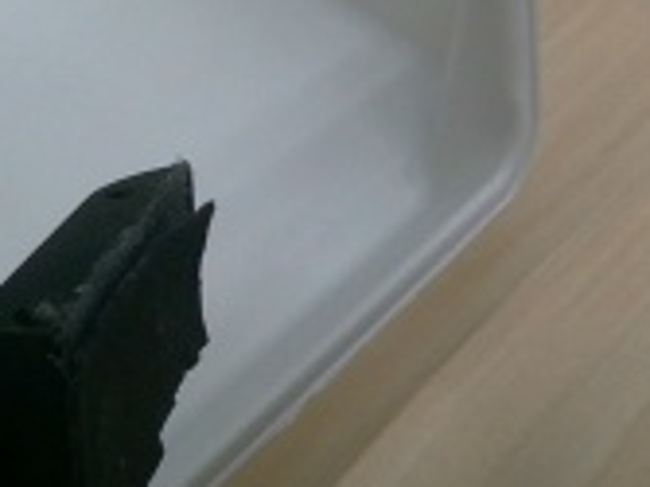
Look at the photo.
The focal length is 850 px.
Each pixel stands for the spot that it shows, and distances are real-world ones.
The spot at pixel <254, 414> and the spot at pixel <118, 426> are 0.092 m apart.
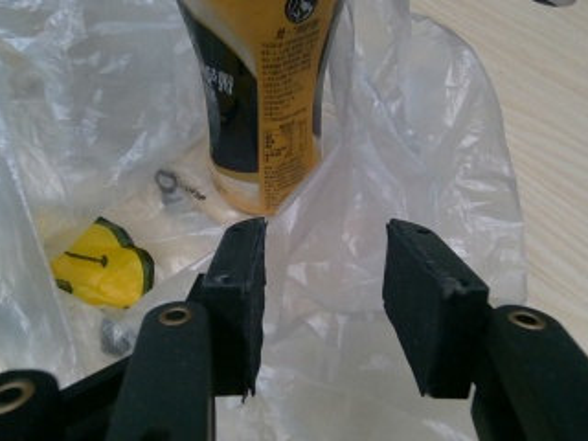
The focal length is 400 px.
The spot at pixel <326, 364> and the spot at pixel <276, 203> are 0.078 m apart.
